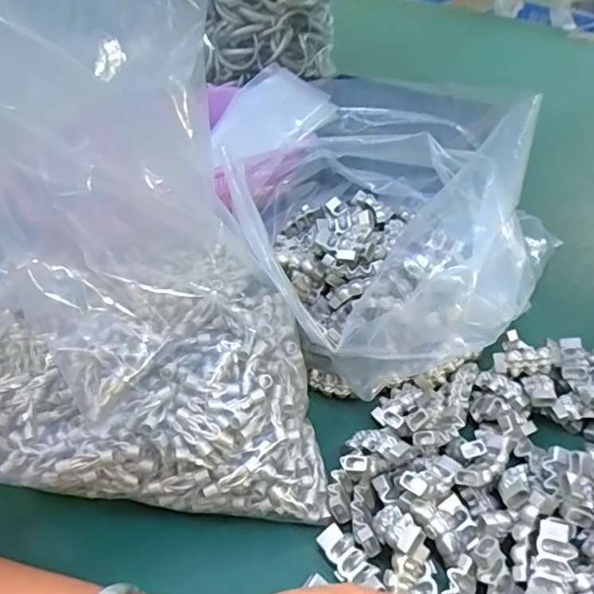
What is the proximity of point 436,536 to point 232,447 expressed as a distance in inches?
4.96

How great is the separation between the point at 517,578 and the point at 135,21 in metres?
0.394

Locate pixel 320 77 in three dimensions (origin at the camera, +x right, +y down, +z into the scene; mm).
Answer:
(35, -331, 801)

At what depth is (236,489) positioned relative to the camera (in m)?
0.308

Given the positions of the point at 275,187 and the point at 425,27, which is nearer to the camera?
the point at 275,187

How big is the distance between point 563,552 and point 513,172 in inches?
9.10

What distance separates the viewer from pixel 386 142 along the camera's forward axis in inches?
19.11

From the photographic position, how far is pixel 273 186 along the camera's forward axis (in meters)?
0.532

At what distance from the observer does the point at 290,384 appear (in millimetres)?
338

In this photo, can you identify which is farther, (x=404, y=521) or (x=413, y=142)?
(x=413, y=142)

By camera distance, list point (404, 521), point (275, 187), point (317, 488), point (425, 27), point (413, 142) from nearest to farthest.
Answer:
point (404, 521), point (317, 488), point (413, 142), point (275, 187), point (425, 27)

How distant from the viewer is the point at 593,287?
491 mm

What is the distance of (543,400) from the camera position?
36.0 centimetres

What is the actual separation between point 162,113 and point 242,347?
0.579 ft

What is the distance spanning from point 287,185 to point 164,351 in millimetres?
268

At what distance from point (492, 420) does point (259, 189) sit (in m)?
0.305

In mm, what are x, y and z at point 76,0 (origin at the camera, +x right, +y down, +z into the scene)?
(-126, -169, 302)

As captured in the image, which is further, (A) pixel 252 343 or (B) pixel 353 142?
(B) pixel 353 142

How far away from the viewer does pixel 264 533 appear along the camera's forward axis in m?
0.322

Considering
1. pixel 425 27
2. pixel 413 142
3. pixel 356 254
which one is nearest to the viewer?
pixel 356 254

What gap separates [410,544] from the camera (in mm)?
279

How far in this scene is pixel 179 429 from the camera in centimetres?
30.5

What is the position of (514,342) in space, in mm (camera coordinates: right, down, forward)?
(162, 34, 394)
